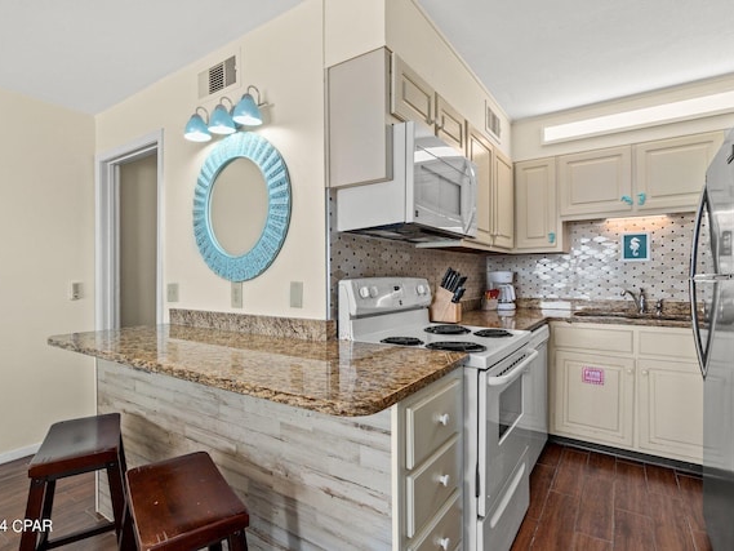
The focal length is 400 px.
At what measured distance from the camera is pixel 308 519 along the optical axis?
47.7 inches

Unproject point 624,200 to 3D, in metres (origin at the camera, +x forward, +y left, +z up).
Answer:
(2.76, -1.81, 0.52)

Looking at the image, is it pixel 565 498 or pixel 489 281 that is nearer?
pixel 565 498

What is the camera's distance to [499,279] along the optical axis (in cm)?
333

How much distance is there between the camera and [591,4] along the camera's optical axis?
1.85 metres

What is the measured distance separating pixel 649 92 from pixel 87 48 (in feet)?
11.5

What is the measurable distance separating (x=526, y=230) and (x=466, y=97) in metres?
1.25

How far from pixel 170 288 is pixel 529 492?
7.56ft

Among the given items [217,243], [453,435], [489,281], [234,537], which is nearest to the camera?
[234,537]

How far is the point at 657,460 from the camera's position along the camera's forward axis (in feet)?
7.97

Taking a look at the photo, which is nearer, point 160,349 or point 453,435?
point 453,435

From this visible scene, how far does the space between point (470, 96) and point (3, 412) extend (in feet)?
11.7

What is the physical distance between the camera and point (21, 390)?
2.67 m

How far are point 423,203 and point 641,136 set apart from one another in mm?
2132

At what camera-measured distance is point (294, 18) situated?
6.11ft

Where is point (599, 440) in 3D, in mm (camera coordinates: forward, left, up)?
(2563, -1507, -1071)

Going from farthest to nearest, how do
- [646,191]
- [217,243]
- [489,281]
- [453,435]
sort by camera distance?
[489,281], [646,191], [217,243], [453,435]

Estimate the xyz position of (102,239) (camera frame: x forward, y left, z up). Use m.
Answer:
(2.98, 1.95, 0.27)

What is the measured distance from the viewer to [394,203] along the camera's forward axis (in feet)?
5.27

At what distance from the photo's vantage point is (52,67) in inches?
92.9

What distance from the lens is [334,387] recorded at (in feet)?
3.28

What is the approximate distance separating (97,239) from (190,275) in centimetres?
120

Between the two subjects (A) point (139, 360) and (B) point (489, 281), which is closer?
(A) point (139, 360)
